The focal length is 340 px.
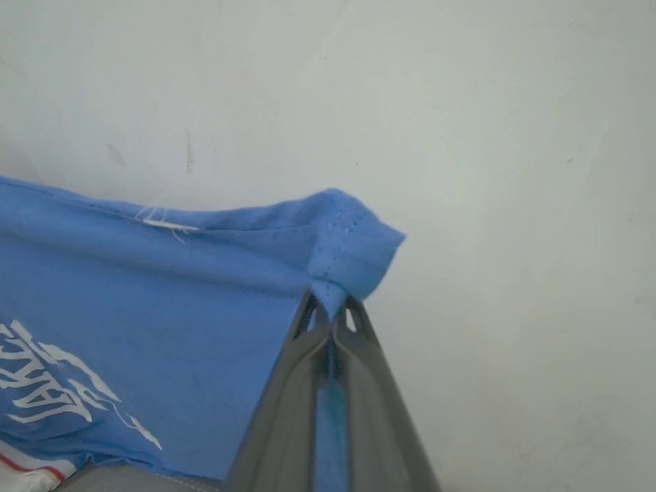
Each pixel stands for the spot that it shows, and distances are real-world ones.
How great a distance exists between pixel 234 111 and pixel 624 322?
0.966 ft

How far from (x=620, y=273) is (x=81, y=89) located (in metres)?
0.385

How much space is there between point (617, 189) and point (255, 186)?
0.227 meters

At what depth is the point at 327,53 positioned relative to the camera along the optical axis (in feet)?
0.684

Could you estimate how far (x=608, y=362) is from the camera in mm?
227

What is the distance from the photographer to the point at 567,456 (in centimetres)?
28.4

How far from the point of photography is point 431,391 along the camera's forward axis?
0.927 feet

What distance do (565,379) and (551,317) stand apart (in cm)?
6.4

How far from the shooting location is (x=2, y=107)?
0.243 meters

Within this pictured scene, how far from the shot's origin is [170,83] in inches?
9.23

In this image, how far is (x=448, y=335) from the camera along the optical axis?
0.247 metres

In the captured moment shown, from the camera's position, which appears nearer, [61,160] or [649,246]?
[649,246]

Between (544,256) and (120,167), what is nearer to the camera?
(544,256)

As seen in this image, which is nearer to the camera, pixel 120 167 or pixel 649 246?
pixel 649 246

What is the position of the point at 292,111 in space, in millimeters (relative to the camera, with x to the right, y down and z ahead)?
(-24, -89, 224)

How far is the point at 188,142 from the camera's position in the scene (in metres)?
0.242

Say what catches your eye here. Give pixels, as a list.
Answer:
- garment (123,308)

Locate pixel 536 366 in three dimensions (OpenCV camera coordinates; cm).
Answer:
(15.4, 8.9, 24.3)
